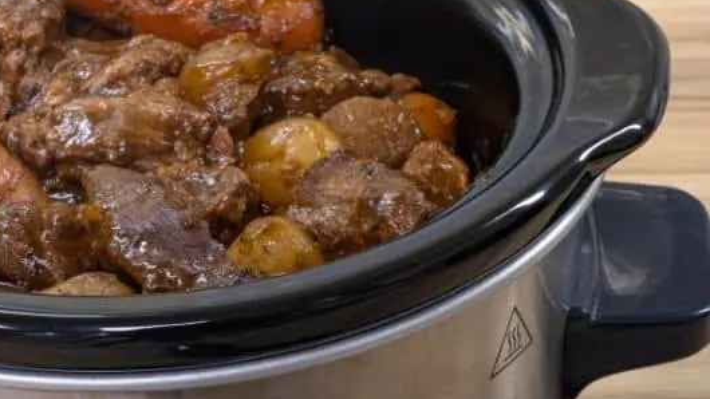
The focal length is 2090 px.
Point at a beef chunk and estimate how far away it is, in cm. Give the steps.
Location: (111, 129)
Opposite edges: (2, 139), (213, 121)
Size in the image = √((213 − 2)² + (139 − 121)²) = 212 px
Actual size ≈ 5.7 cm
Depth = focal length × actual size / size in the image = 2090 × 5.7 / 212 = 56.2 cm
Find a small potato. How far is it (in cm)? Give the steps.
Location: (287, 155)
Opposite edges: (253, 184), (323, 122)
Size in the image = √((323 − 253)² + (184 − 122)²) = 94 px
Actual size ≈ 2.5 cm
Depth = focal length × actual size / size in the image = 2090 × 2.5 / 94 = 55.6 cm
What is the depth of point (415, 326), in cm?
45.8
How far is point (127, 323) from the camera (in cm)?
43.0
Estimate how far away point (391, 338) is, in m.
0.457
